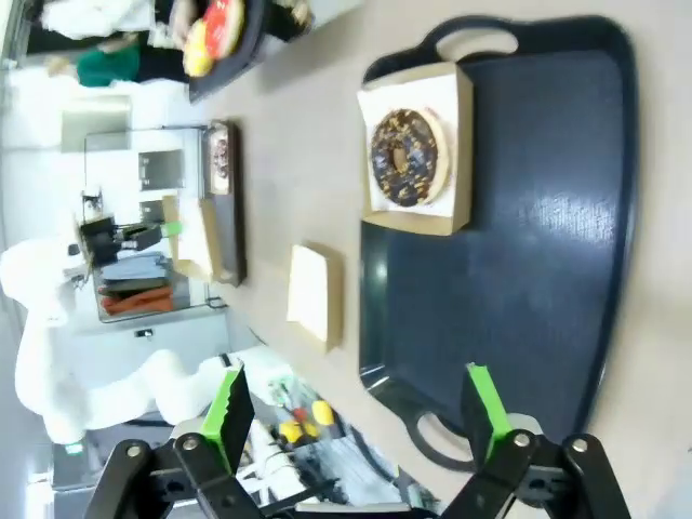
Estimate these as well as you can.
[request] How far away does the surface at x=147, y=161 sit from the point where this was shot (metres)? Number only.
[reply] 3.751
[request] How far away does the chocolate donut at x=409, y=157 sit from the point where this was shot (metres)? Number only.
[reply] 0.335
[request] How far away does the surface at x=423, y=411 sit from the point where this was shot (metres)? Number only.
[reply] 0.412
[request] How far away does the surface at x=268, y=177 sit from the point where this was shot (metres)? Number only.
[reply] 0.705
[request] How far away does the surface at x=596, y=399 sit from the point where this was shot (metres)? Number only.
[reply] 0.226
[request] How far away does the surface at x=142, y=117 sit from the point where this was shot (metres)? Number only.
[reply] 3.629
